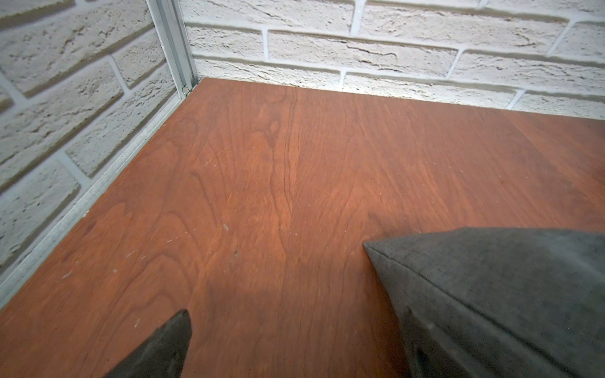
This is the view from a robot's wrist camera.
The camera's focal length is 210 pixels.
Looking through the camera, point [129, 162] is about 23.9 cm away.
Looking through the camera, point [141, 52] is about 31.4 cm away.
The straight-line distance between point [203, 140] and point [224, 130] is 3.2 cm.
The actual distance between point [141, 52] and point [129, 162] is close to 18.4 cm.
